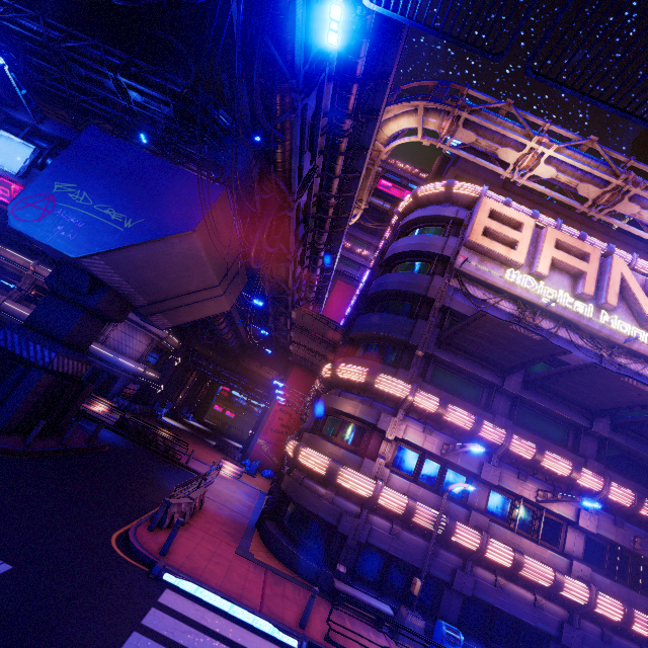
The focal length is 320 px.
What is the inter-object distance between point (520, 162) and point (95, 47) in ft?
181

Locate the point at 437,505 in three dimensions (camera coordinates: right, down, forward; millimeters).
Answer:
(5246, 8370, 14922)

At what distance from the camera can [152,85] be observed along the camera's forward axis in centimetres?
2342

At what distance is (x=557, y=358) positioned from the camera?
1814cm

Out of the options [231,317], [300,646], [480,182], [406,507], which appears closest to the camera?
[300,646]

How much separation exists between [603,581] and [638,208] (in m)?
19.1

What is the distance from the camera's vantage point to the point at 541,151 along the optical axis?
58.1 feet

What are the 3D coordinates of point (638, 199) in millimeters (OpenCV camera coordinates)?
(17890, -7058, 18438)

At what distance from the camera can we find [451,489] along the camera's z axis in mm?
13523

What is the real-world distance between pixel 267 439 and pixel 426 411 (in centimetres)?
2590

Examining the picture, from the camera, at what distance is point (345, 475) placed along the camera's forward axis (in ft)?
47.0

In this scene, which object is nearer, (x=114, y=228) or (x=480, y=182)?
(x=114, y=228)

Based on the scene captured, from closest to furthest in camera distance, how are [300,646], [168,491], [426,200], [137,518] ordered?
[300,646], [137,518], [168,491], [426,200]

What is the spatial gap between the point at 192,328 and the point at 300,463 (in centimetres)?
3126

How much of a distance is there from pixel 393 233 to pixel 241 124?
16.3 m

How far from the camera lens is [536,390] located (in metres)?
17.1

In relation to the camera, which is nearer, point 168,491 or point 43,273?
point 168,491

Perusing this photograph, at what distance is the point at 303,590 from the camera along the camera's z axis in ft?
41.1

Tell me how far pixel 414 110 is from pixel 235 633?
24.9 meters

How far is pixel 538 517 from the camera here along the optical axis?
51.2 feet

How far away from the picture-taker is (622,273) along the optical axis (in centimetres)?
1827

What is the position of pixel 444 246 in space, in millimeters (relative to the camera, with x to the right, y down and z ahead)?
(7282, -4662, 19500)

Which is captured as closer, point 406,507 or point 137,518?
point 137,518
